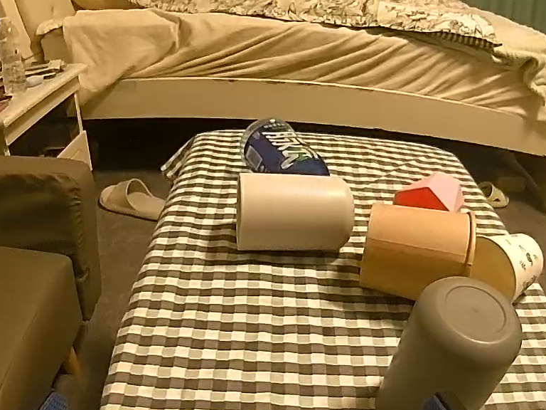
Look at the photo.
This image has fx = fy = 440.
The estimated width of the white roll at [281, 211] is 2.7 inches.
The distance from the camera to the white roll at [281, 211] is 14.6 inches.
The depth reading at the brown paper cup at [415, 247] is 12.6 inches.
